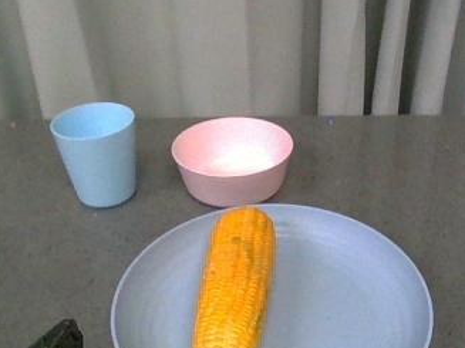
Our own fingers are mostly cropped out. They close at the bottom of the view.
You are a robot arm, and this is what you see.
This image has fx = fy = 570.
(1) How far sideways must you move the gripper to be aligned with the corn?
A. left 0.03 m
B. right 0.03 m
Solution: A. left 0.03 m
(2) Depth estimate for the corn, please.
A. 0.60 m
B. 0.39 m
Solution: B. 0.39 m
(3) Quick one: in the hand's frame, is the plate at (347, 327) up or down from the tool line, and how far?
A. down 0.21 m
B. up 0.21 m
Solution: A. down 0.21 m
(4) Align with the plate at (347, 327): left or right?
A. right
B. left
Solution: A. right
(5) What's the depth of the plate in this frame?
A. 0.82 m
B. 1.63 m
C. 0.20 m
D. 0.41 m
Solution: D. 0.41 m
